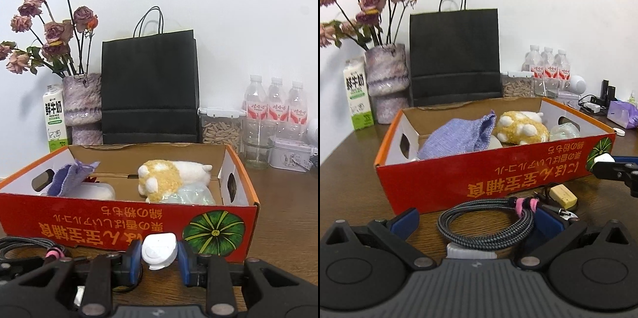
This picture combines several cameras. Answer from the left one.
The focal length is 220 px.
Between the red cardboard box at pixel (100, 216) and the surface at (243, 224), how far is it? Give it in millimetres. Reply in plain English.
Measured in 3D, the distance from the surface at (243, 224) to the red cardboard box at pixel (100, 216) is 139 millimetres.
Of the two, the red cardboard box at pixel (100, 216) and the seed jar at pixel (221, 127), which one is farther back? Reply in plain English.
Measured from the camera, the farther of the red cardboard box at pixel (100, 216) and the seed jar at pixel (221, 127) is the seed jar.
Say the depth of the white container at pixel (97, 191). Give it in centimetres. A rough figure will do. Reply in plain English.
The camera is separated from the white container at pixel (97, 191) by 29 centimetres.
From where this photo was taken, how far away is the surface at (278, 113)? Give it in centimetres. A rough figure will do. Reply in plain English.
Looking through the camera, the surface at (278, 113) is about 53 centimetres away.
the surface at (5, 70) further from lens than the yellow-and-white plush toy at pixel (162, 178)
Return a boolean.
true
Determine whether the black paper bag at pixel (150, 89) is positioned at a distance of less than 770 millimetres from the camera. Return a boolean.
true
